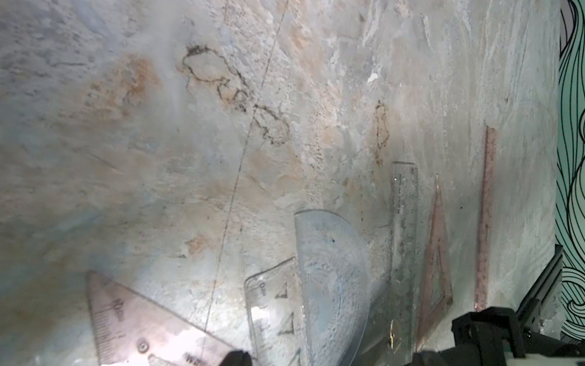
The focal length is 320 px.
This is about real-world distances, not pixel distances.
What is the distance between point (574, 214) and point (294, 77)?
2.291 ft

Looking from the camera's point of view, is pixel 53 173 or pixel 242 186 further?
pixel 242 186

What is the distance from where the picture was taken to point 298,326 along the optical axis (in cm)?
17.4

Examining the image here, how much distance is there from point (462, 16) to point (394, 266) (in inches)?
8.57

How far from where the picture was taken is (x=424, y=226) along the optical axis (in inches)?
9.91

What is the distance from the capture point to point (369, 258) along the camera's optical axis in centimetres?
21.0

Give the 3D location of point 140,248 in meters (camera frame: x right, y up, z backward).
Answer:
(-0.054, -0.022, -0.126)

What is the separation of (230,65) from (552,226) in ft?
2.114

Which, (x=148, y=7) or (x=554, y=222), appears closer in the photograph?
(x=148, y=7)

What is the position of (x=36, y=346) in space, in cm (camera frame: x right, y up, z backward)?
(-7.7, -4.7, -11.0)

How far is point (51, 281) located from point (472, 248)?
0.332 meters

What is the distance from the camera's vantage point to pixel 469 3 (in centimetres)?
28.3

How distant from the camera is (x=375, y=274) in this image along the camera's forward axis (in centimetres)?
21.5

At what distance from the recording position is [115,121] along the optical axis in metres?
0.120

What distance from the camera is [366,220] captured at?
0.678ft

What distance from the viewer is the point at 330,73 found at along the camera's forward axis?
0.589ft

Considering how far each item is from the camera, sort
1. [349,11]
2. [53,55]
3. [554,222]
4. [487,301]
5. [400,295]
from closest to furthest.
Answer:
[53,55] → [349,11] → [400,295] → [487,301] → [554,222]
